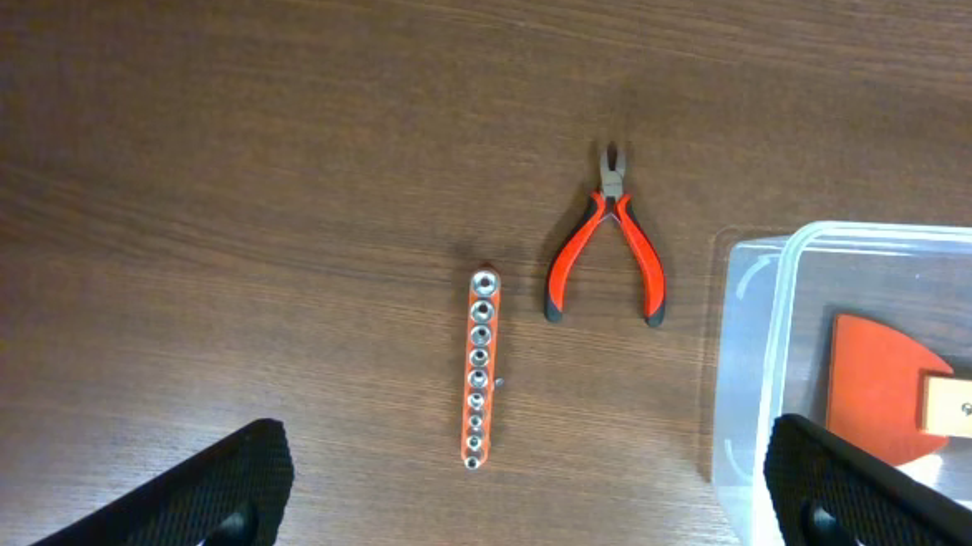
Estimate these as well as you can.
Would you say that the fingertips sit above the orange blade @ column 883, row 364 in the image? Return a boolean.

false

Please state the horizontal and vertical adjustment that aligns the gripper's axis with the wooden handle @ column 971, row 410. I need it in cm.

26.6 cm to the right / 15.5 cm down

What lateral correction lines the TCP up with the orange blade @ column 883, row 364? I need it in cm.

21.6 cm to the right

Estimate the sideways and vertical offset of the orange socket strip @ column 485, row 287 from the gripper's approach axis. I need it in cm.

2.7 cm to the left / 8.4 cm down

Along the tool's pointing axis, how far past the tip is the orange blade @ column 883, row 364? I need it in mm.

195 mm

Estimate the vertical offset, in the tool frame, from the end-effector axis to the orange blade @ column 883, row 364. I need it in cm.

13.3 cm down

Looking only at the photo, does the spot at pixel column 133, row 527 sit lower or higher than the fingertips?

lower

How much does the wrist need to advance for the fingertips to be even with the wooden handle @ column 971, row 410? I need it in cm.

17.8 cm

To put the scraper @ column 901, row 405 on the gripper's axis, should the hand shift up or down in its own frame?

down

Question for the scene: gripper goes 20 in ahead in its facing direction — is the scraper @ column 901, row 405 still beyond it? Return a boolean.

false

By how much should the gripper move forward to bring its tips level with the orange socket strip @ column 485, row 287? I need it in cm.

20.5 cm

